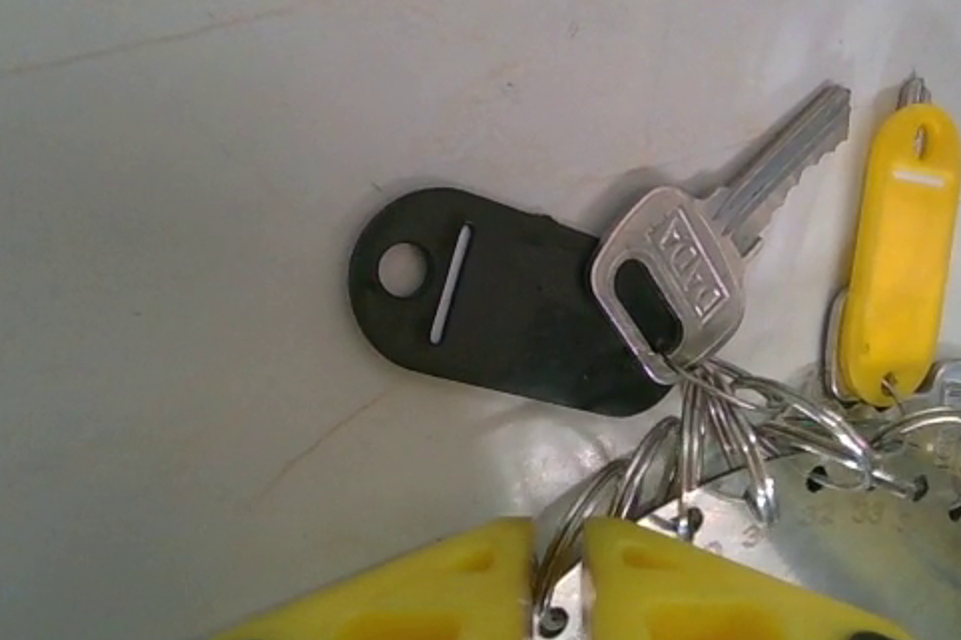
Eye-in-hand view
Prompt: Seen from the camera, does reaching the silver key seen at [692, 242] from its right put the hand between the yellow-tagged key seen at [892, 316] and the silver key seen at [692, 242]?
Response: yes

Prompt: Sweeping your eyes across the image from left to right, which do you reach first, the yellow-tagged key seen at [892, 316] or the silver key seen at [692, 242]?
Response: the silver key

